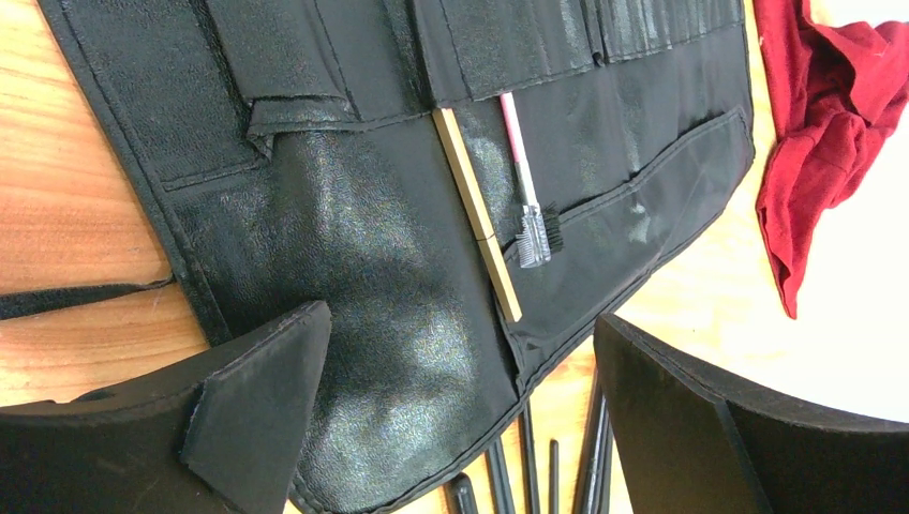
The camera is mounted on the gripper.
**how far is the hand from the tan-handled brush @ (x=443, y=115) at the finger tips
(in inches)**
3.3 in

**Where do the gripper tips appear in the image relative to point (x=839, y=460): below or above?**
above

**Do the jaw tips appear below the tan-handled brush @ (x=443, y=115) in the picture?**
yes

